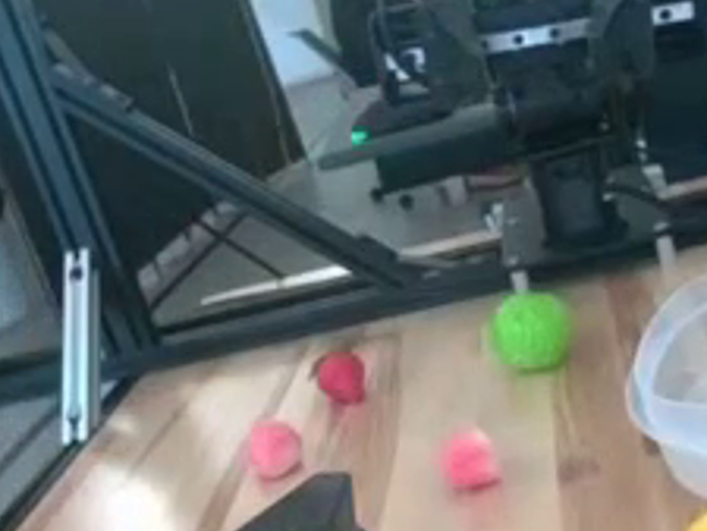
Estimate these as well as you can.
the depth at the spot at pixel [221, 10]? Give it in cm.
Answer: Roughly 522.3 cm.
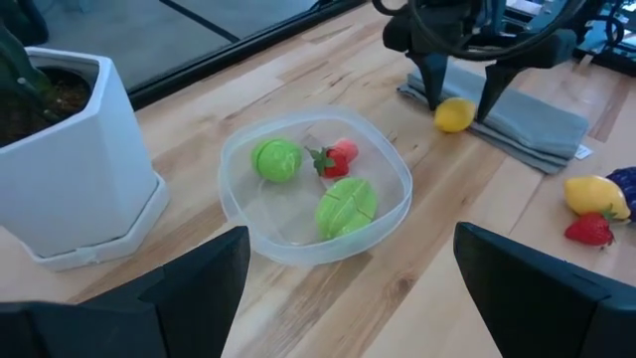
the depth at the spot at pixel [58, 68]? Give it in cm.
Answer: Roughly 25.7 cm.
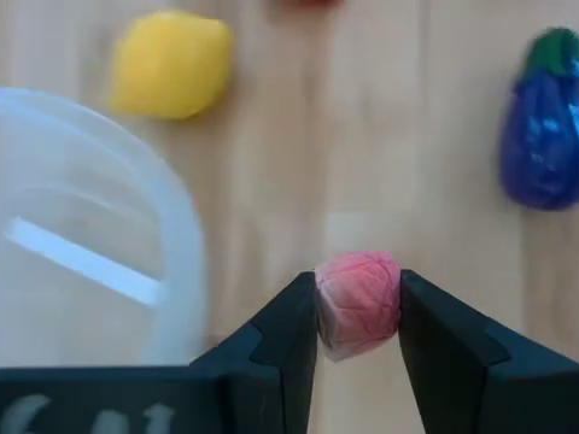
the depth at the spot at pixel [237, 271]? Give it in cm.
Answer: Roughly 18.6 cm.
